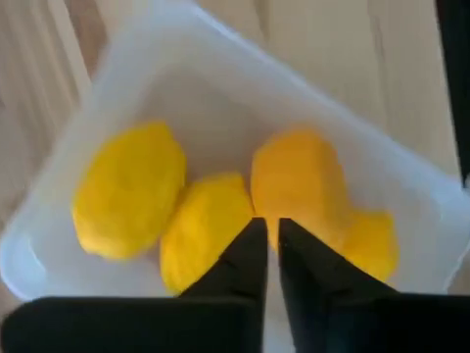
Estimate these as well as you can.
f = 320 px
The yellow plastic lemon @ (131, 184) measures 4.2 centimeters across.
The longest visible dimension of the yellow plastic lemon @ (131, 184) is 6.8 centimeters.
